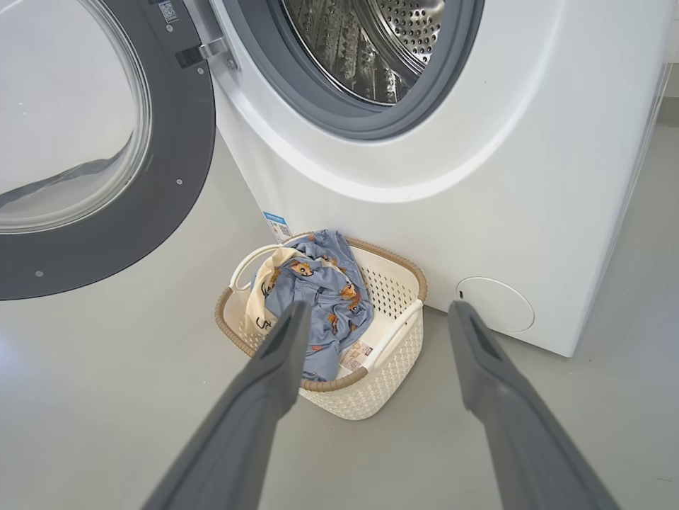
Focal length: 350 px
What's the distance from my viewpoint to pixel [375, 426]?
0.462 metres
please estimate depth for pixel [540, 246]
0.347 metres
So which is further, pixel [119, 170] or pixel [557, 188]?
pixel [119, 170]
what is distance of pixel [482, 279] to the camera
0.432 metres
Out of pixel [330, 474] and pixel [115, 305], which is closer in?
pixel [330, 474]
